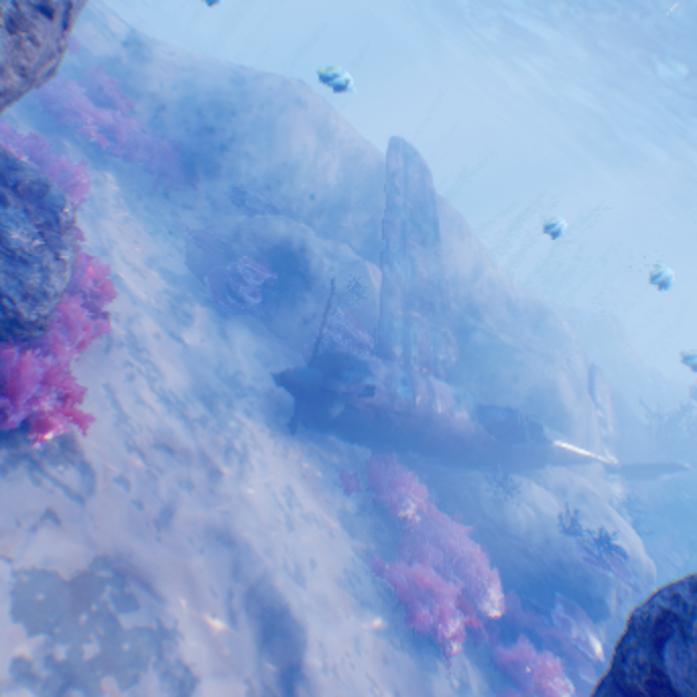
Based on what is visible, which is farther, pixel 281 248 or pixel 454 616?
pixel 281 248

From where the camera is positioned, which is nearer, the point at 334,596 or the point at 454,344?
the point at 334,596

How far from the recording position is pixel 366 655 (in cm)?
783

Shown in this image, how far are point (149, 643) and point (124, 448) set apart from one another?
2.44 meters

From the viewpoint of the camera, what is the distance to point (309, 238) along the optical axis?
13953mm

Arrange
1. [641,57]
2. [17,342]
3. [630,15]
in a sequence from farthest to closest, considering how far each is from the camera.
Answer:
[641,57] → [630,15] → [17,342]

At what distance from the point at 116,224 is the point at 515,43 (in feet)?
107

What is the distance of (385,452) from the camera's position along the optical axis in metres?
11.6

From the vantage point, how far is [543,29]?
3004 centimetres

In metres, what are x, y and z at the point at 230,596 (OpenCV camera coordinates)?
(-1.07, 2.26, 6.75)

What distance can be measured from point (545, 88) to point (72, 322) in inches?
1622

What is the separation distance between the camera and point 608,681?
526cm

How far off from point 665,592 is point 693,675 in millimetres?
619

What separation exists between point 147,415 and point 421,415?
4826mm

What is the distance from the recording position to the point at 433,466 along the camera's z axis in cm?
1301

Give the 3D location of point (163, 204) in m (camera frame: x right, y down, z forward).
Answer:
(-3.74, -3.03, 13.33)

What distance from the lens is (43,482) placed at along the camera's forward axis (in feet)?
19.5

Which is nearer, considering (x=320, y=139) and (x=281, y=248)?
(x=281, y=248)

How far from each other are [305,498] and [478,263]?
36.1 feet

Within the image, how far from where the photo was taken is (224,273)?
12971 mm

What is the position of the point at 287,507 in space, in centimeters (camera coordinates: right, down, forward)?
(-75, 197, 906)

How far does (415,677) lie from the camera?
814 cm

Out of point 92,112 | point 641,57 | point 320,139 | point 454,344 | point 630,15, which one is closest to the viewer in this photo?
point 92,112
